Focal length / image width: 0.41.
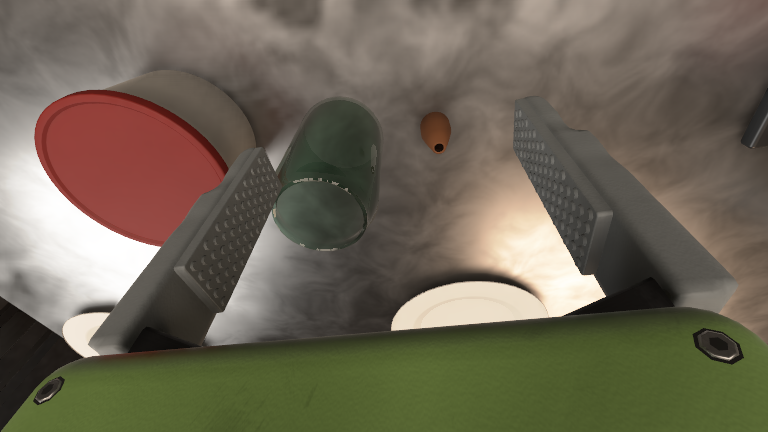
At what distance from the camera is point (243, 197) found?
0.125 m

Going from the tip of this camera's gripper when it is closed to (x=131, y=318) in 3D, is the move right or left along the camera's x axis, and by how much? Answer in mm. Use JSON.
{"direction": "left", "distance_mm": 61}

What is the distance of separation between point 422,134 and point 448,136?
25 millimetres

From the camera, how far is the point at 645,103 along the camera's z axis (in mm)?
300

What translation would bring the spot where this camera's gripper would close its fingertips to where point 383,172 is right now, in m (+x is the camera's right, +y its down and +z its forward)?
(-0.002, -0.017, 0.213)

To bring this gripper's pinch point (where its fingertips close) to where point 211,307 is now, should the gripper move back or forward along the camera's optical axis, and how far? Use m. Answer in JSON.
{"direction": "back", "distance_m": 0.040}

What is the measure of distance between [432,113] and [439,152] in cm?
4.5

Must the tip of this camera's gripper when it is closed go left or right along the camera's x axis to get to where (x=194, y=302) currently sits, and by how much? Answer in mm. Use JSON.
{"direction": "left", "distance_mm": 57}

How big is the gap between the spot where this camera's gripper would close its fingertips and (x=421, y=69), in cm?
17.7

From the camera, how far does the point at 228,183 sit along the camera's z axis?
4.85 inches

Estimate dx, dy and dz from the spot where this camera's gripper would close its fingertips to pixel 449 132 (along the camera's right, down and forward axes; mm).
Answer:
(58, -46, 156)

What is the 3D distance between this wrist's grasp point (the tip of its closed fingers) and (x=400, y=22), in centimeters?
17.5

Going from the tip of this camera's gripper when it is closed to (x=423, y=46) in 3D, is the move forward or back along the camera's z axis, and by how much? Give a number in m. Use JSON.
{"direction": "forward", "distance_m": 0.133}

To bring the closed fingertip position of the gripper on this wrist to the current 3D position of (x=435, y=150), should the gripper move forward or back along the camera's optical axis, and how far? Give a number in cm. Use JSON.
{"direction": "forward", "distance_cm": 14.8}

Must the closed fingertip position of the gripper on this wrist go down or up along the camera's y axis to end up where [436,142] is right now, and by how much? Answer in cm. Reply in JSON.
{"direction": "up", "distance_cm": 3.3}

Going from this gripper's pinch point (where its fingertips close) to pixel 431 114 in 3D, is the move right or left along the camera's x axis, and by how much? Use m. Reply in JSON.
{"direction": "right", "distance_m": 0.043}

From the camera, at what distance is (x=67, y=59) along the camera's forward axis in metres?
0.292

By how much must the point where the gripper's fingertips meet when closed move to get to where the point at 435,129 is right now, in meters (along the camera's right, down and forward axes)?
(0.044, -0.046, 0.148)

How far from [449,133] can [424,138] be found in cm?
2.3

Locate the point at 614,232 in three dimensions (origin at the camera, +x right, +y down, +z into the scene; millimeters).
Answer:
(52, 4, 75)
